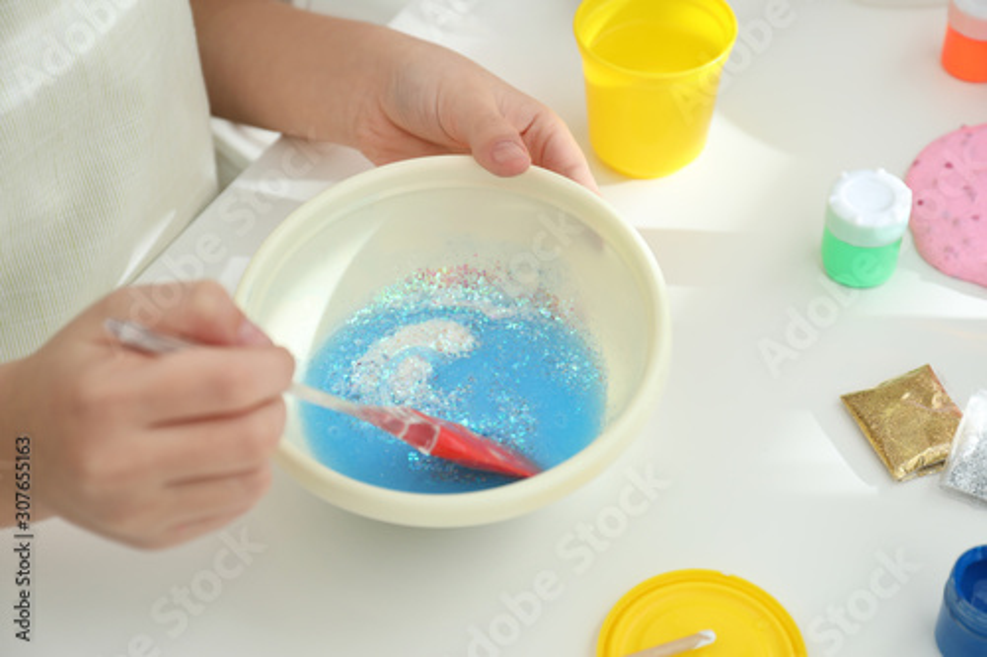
So is the gold glitter packet further from the camera than 92 centimetres, would you say? Answer in JSON.
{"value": false}

How far back from the lens is the white plastic bowl (centimeters)? Answer in JSON.
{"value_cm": 76.9}

The yellow lid located at column 701, row 612: less than 120 centimetres from camera? Answer in JSON.
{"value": true}

Going by depth from the camera, is the surface at column 928, row 174 the nearer one relative to the red silicone spatula? Answer in JSON.
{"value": false}

Determine the distance from the gold glitter packet located at column 907, row 423 to the white plastic bowl located at column 482, row 239. In centimeters, please. Answer in JSON.
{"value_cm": 20.4}

What distance separates the red silicone spatula located at column 381, row 419 from the yellow lid located at column 701, row 612 (centimeters)? Answer in JSON.
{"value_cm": 14.6}

How far away does the surface at column 40, row 269 sit from the point where this was shot (centimeters)? Answer in JSON.
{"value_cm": 79.2}

